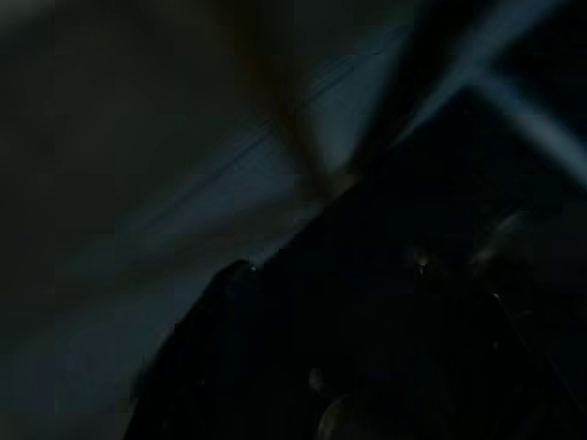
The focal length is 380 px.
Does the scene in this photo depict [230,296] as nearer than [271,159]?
Yes

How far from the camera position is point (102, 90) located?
80.4 centimetres

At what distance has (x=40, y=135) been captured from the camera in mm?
776

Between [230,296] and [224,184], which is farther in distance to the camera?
[224,184]

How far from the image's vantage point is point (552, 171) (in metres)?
0.829

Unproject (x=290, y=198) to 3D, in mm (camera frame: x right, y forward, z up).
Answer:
(-5, 748, 43)

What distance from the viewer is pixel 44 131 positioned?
2.556 feet

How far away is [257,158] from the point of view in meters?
0.765

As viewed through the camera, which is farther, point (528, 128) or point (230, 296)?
point (528, 128)

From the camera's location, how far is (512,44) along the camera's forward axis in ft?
2.638

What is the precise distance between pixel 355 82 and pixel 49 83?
0.645 meters

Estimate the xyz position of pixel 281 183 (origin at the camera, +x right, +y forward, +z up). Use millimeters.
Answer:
(-24, 755, 73)

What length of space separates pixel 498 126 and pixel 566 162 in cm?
15.6

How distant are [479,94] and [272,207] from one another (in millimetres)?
540

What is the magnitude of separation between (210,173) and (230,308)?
27.06 inches

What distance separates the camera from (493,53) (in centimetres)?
80.3

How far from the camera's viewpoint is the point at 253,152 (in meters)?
0.768

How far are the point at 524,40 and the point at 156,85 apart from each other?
0.792 m

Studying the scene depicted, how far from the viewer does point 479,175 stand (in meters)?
0.811

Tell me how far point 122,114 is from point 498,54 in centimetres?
80.7

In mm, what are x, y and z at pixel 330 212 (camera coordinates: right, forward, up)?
(73, 746, 16)
